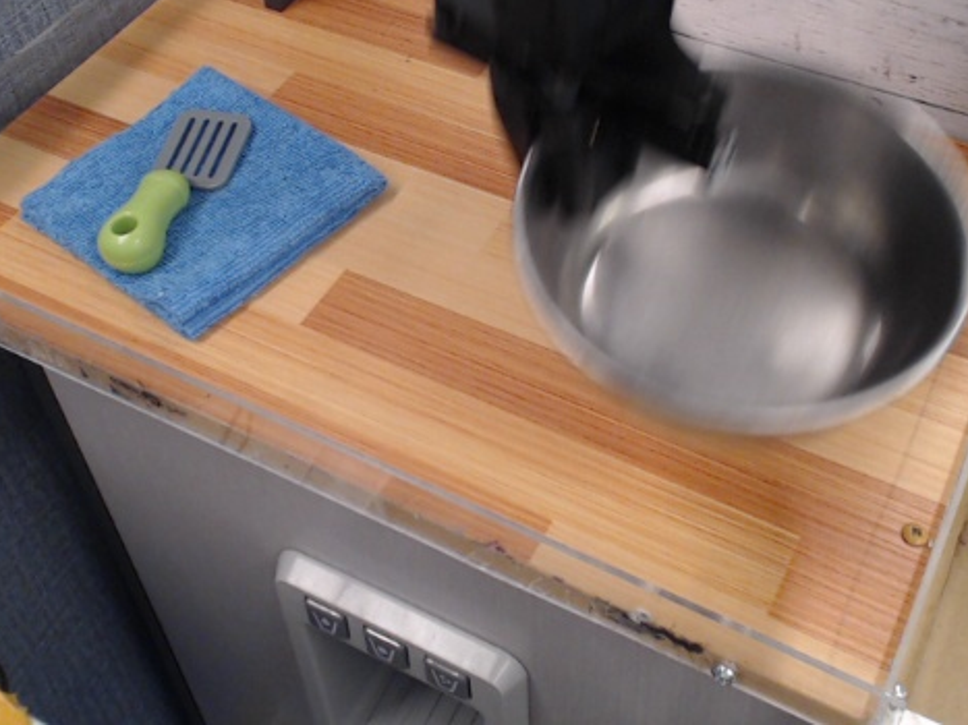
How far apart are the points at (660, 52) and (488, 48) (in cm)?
6.0
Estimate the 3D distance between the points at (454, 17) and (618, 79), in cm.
7.0
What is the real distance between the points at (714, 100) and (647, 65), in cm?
2.2
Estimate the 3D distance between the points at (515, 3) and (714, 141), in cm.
6.2
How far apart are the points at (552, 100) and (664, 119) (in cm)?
3.7
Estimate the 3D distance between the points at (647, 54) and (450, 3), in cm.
6.3
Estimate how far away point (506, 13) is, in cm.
32.7
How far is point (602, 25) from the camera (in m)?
0.320
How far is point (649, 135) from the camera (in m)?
0.329
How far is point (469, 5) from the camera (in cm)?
34.4
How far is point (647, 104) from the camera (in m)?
0.333
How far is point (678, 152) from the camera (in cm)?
32.5
